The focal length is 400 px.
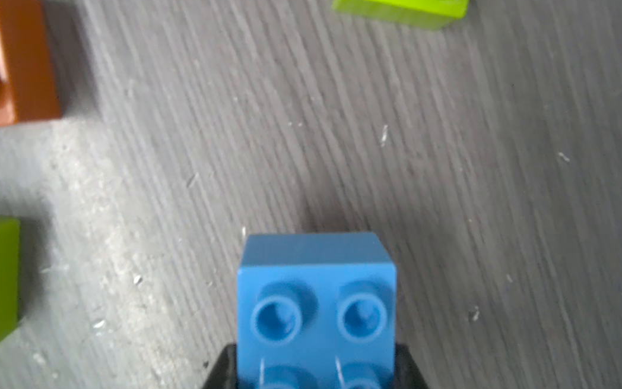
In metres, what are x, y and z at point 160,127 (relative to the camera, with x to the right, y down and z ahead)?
(-0.043, -0.018, 0.114)

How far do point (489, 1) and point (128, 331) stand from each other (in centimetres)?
14.0

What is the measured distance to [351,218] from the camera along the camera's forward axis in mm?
121

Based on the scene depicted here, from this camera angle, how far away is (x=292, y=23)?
10.9 centimetres

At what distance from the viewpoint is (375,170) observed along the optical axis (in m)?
0.118

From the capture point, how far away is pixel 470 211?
121mm

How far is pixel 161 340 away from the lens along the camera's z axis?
0.127 metres

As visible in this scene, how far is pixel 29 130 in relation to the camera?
0.114 metres

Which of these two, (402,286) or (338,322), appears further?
(402,286)

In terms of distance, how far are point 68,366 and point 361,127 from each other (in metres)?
0.109

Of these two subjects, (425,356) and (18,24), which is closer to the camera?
(18,24)

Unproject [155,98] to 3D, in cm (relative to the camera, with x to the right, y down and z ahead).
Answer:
(-4.4, -2.6, 11.3)

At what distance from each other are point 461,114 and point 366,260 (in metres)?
0.061

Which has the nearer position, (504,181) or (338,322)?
(338,322)

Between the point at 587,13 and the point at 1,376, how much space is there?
0.200 m

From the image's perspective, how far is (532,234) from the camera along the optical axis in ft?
0.404

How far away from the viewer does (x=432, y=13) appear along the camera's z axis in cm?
9.2
